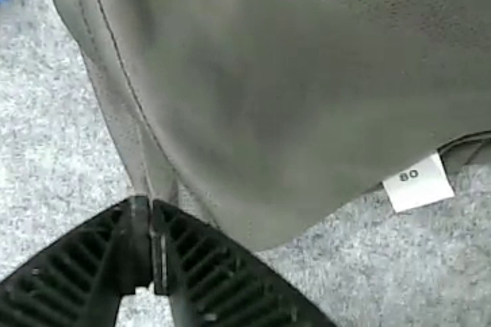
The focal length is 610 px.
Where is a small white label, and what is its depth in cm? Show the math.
Pixel: (411, 185)
Endpoints: (387, 194), (445, 173)
Apparent size = √((445 - 387)² + (194 - 173)²) = 62 px
True size ≈ 1.7 cm
Depth = focal length · true size / apparent size = 610 · 1.7 / 62 = 16.7 cm
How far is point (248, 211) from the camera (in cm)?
16.3
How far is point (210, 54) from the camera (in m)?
0.159
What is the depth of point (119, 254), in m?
0.117
